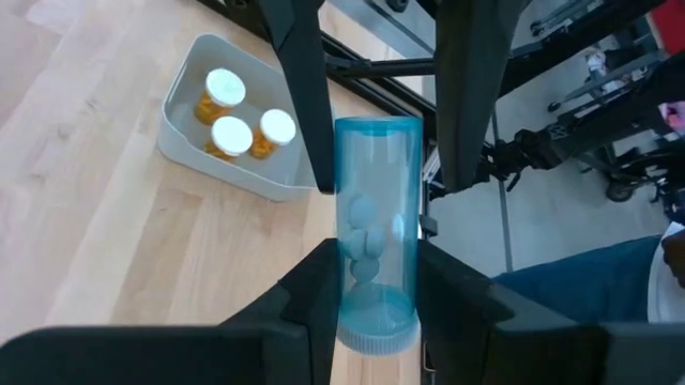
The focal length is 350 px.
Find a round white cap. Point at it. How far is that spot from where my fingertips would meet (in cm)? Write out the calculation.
Where the fingertips would meet: at (377, 256), depth ≈ 11.0 cm
Round white cap: at (231, 133), depth ≈ 38.3 cm
Forward = object depth - fingertip depth = 38.3 - 11.0 = 27.3 cm
Right of the fingertips ≈ -13.6 cm
Down from the fingertips ≈ -8.8 cm
Distance = √(forward² + right² + down²) = √(27.3² + (-13.6)² + (-8.8)²) = 31.7 cm
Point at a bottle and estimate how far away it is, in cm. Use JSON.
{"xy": [222, 96], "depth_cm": 38.9}
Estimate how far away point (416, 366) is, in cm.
52.2
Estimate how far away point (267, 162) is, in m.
0.474
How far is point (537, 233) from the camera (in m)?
2.422
